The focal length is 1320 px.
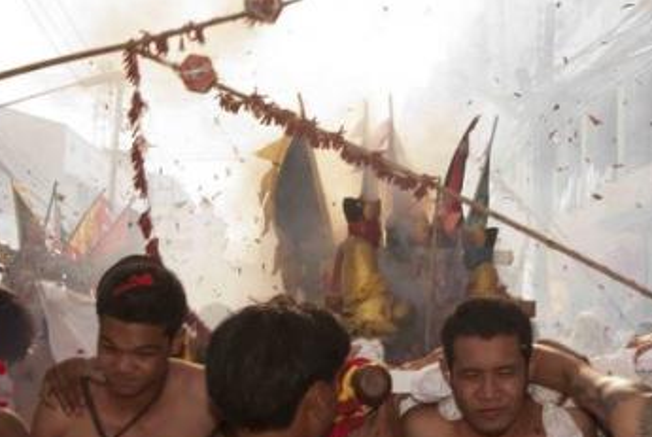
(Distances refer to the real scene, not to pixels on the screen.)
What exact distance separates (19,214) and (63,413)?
10137 mm

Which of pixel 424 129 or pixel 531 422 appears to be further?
pixel 424 129

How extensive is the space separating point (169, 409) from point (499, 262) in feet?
20.4

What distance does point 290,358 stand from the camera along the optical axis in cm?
305

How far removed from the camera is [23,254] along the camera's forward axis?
13.8m

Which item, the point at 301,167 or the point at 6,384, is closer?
the point at 6,384

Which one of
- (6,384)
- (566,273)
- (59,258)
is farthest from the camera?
(566,273)

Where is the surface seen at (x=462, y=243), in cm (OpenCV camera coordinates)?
(104, 19, 1003)

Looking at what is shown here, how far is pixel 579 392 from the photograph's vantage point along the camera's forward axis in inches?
164

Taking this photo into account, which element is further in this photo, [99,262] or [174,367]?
[99,262]

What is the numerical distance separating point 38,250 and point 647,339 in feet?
32.3

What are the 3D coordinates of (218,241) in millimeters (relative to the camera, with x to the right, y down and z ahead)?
(-1794, 380, 22378)

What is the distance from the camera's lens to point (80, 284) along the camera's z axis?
16106 mm

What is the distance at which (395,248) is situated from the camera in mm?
10565

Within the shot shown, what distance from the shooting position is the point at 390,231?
10.7m

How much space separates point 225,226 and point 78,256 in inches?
254

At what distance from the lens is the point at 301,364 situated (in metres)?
3.05

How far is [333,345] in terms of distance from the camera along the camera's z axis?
3.12m

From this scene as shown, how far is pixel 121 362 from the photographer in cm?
428

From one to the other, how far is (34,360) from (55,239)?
981 centimetres

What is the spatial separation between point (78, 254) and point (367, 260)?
809cm

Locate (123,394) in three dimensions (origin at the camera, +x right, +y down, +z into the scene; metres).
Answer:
(-0.66, 0.57, 4.38)

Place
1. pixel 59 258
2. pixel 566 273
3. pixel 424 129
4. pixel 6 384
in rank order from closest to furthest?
pixel 6 384, pixel 59 258, pixel 424 129, pixel 566 273
